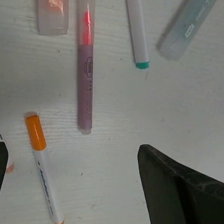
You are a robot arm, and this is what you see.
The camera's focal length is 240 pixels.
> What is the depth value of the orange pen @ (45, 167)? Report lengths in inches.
8.6 inches.
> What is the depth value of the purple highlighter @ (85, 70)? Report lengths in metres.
About 0.211 metres from the camera.
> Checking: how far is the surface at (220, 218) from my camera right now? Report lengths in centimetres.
Close to 6.5 centimetres.
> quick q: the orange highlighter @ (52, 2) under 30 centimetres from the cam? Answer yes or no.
Yes.
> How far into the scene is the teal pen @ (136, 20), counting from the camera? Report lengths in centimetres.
It's roughly 22.0 centimetres from the lens.
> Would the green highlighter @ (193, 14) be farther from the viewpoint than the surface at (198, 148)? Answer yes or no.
No.
